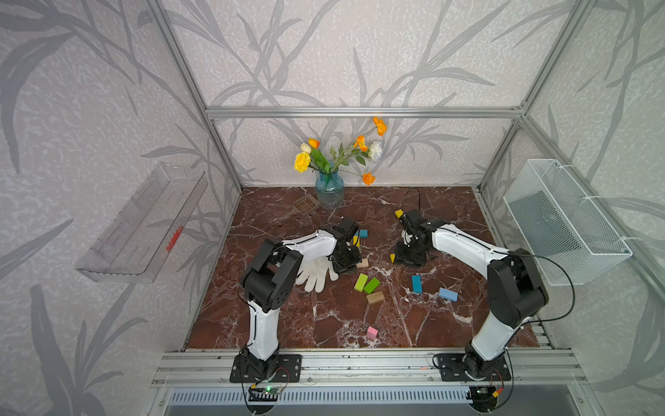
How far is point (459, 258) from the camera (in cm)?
60.2
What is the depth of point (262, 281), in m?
0.525
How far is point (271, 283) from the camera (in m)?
0.520
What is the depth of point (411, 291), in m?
0.907
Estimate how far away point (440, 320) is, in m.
0.845
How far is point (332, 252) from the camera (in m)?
0.712
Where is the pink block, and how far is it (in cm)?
(372, 332), 76.8 cm
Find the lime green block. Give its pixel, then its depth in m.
(362, 279), 0.925 m
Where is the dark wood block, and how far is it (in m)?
(377, 296), 0.882 m
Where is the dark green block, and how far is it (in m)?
(371, 286), 0.907 m
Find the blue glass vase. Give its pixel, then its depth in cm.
(330, 197), 106.5 cm
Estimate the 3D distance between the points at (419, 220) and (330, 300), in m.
0.417
